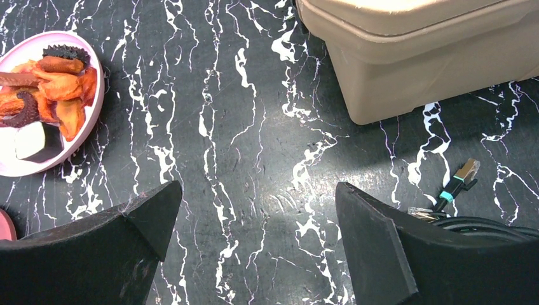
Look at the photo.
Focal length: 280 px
**Would a person carrying the pink plate at 16,168 over to the large tan toolbox at 420,51 have to move it toward the right or the left side of the photo?**
right

**I need the food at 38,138 at the large tan toolbox at 420,51. Do I move it left or right in the picture?**
right

**As the frame is displayed, does the large tan toolbox at 420,51 sit down or up from the pink plate at 16,168?**
up

**hey, quick one: if someone slid the large tan toolbox at 420,51 over to the food, would it be getting closer to the camera or farther from it?**
farther

**The large tan toolbox at 420,51 is the goal; which way does the pink plate at 16,168 move relative to the camera: farther or closer?**
closer

**With respect to the food, does the large tan toolbox at 420,51 appear down or up in the frame?**
up

